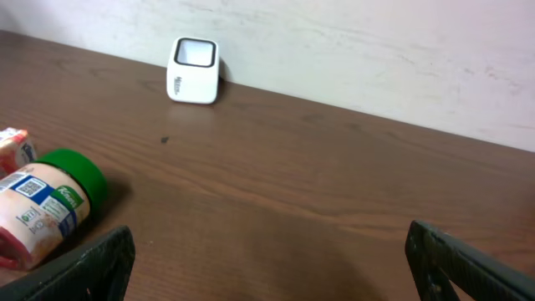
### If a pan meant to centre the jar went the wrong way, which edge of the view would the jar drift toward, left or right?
left

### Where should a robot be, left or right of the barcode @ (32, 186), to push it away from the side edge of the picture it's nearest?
left

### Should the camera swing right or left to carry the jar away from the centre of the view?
right

